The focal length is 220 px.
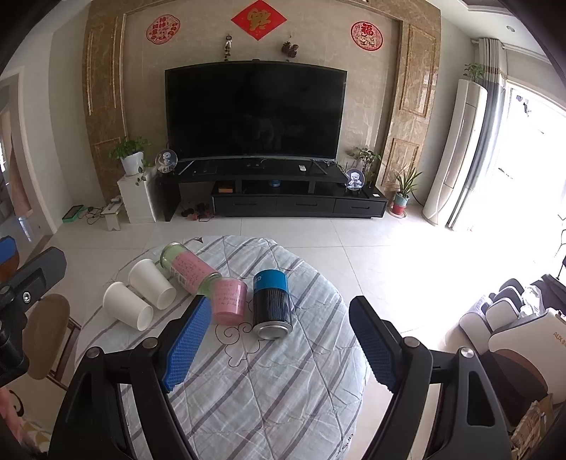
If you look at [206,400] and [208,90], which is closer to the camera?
[206,400]

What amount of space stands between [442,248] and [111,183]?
3.386 meters

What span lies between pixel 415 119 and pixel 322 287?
2.135m

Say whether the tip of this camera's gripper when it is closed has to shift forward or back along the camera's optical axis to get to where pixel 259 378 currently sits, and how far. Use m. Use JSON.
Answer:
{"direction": "forward", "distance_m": 0.163}

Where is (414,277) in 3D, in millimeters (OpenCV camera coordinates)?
(1040, 266, 1432)

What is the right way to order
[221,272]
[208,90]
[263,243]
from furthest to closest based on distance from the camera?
[208,90] > [263,243] > [221,272]

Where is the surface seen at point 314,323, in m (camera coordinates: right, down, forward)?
(0.064, 0.147, 0.376)

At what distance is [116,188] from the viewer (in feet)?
5.649

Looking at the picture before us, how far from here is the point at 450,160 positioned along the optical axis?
1625 millimetres

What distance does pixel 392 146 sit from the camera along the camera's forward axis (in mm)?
1773

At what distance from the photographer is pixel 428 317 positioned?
45.19 inches

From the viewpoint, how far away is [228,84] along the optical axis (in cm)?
129.5

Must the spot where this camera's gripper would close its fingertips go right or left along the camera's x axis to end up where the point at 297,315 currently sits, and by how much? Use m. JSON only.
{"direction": "right", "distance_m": 0.033}

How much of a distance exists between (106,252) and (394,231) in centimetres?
260.2

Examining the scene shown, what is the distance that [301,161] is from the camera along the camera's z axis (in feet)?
6.142

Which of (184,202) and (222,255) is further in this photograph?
(184,202)

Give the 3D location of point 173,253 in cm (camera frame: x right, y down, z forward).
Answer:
(-21.2, 2.2, 40.2)

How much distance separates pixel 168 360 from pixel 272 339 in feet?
0.998

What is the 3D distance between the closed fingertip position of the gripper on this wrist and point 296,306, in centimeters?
28.8

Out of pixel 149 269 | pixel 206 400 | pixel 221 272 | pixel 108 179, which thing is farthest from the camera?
pixel 108 179

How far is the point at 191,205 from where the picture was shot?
1.969m

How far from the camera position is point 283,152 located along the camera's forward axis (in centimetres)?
173.4

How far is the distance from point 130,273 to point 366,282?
137.9 centimetres

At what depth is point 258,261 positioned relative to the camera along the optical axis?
0.485m

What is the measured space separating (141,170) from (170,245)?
1.495 metres

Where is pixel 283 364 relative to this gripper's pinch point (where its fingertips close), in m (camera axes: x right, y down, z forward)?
(0.007, 0.160, 0.183)

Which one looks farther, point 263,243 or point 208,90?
point 208,90
